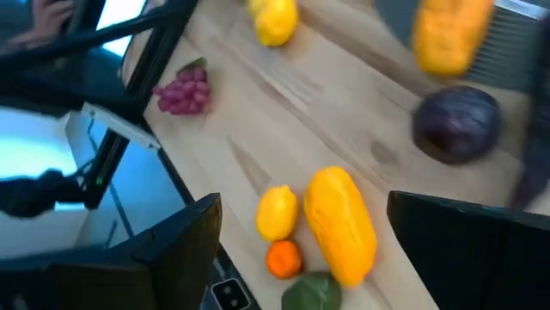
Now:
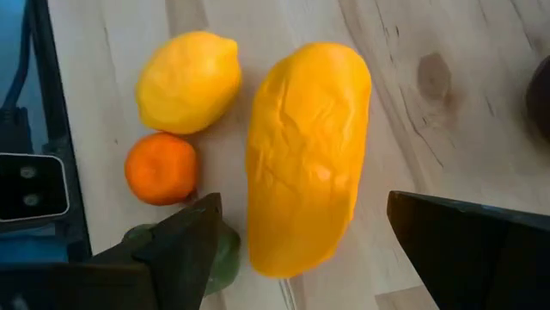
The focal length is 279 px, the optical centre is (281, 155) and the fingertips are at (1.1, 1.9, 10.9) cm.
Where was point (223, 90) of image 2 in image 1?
[291, 210]
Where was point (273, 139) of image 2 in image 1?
[318, 222]
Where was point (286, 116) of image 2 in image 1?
[318, 212]
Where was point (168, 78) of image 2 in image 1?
[267, 216]
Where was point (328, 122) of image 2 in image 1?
[335, 205]
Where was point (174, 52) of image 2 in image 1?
[264, 204]
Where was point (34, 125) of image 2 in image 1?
[215, 267]
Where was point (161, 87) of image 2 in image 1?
[266, 221]
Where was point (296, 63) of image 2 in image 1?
[314, 185]
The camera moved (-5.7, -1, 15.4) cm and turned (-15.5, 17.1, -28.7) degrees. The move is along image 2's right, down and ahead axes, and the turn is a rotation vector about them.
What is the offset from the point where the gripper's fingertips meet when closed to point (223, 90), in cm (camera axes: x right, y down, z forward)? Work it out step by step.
In image 1: (291, 210)
Lens distortion: small
With the camera's turn undone = (291, 210) rotated by (15.5, -17.1, 28.7) degrees = (200, 114)
Disparity in y = 114 - 90 = 24 px
Pixels from centre = 114 - 155 = -41 px
Depth = (focal length · move down - pixels from centre · move ahead) / disparity = (279 · (-1) - (-41) · 15.4) / 24 = (-279 - (-631.4)) / 24 = 352.4 / 24 = 14.7 cm
Right of the camera = (x - centre x) · depth / focal length = (223 - 281) · 14.7 / 279 = -3.1 cm
Down from the camera = (y - centre y) · depth / focal length = (90 - 155) · 14.7 / 279 = -3.4 cm
From the fingertips = (right, down, depth) - fingertips = (-3.1, -3.4, 14.7) - (1.1, 1.9, 10.9) = (-4.2, -5.3, 3.8) cm
Is that point where the fingertips would close? no
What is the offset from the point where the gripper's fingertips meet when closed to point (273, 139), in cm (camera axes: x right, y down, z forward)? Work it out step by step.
In image 1: (318, 222)
Lens distortion: small
With the camera's turn undone = (318, 222) rotated by (15.5, -17.1, 28.7) degrees = (219, 137)
Disparity in x = 219 - 273 = -54 px
Pixels from centre = 219 - 281 = -62 px
Depth = (focal length · move right - pixels from centre · move ahead) / disparity = (279 · (-5.7) - (-62) · 15.4) / (-54) = (-1590.3 - (-954.8)) / (-54) = -635.5 / (-54) = 11.8 cm
Right of the camera = (x - centre x) · depth / focal length = (273 - 281) · 11.8 / 279 = -0.3 cm
Down from the camera = (y - centre y) · depth / focal length = (139 - 155) · 11.8 / 279 = -0.7 cm
From the fingertips = (right, down, depth) - fingertips = (-0.3, -0.7, 11.8) - (1.1, 1.9, 10.9) = (-1.4, -2.6, 0.9) cm
Is that point where the fingertips would close? no
